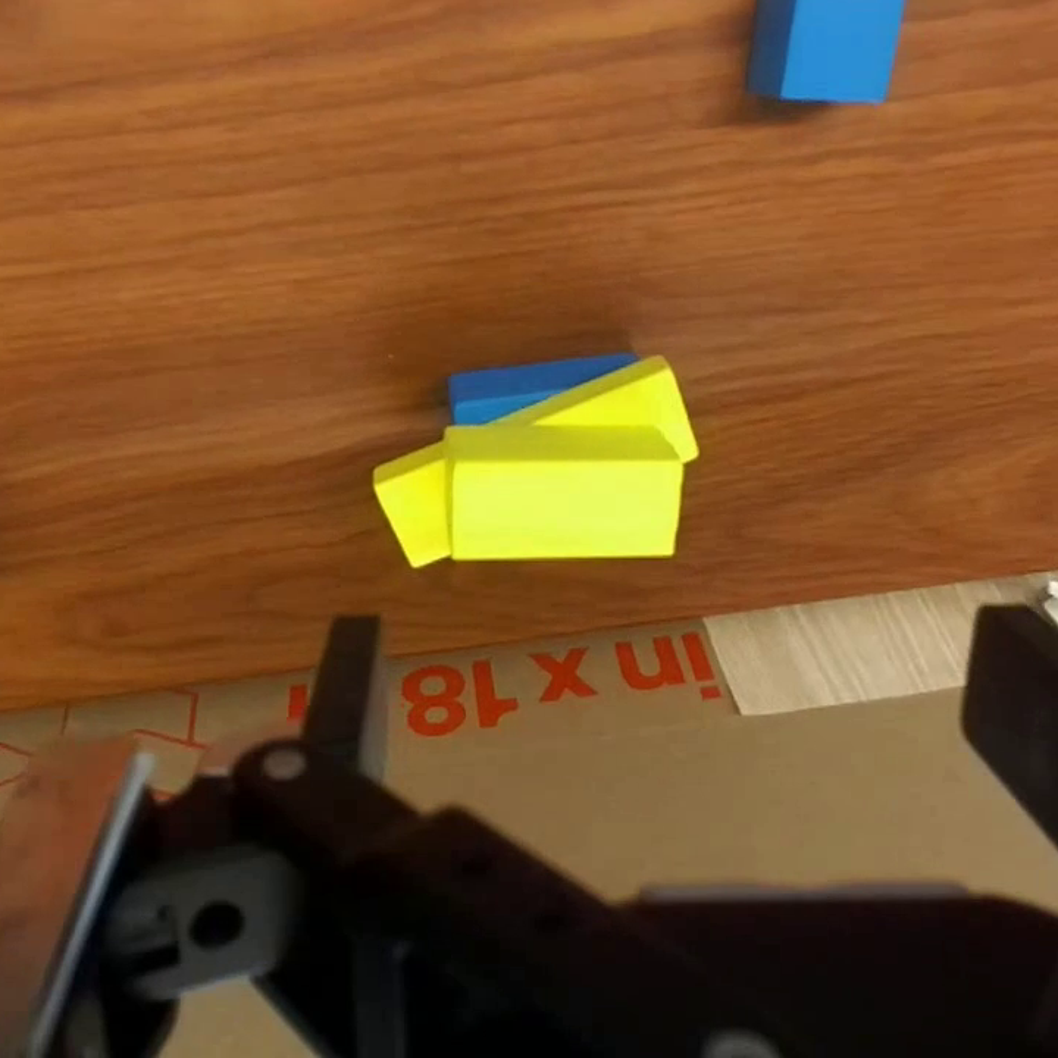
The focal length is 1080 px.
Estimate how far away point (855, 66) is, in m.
0.276
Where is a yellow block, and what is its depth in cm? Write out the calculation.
Location: (566, 490)
Endpoints: (448, 492), (679, 492)
Size in the image = 679 - 448 = 231 px
Physical size ≈ 6.0 cm
Distance from the camera = focal length · physical size / size in the image = 1080 · 6.0 / 231 = 28.1 cm
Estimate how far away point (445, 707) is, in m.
0.375
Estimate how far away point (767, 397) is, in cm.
35.1
